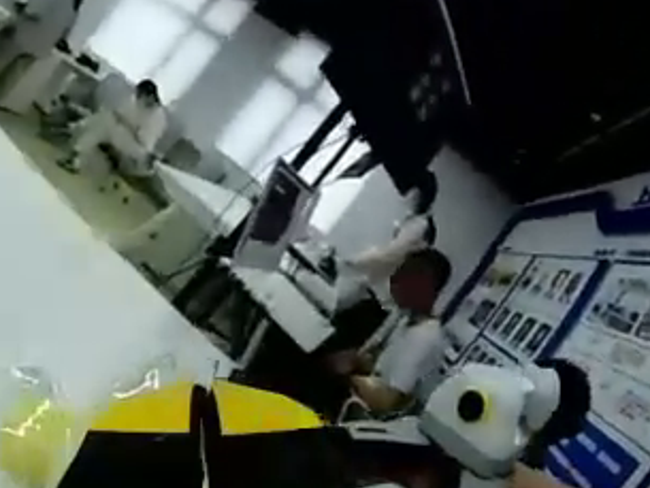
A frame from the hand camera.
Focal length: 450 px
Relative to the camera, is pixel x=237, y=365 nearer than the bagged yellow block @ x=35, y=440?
nope
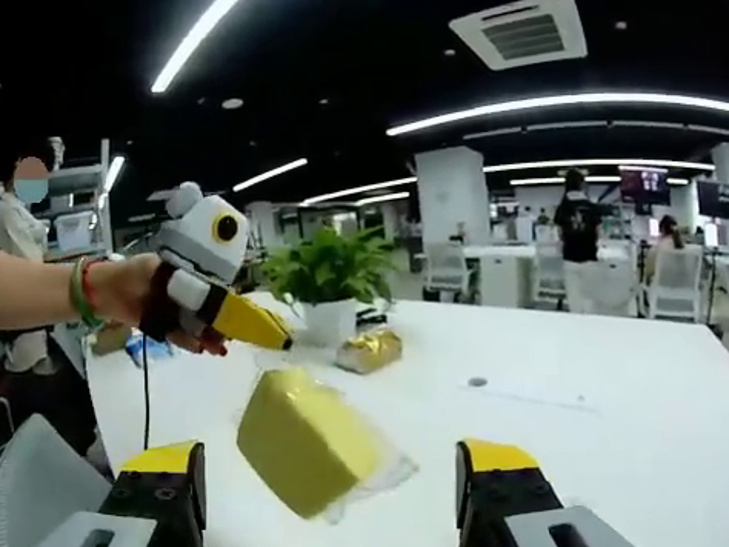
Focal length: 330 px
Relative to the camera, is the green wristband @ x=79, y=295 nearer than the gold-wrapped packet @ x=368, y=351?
yep
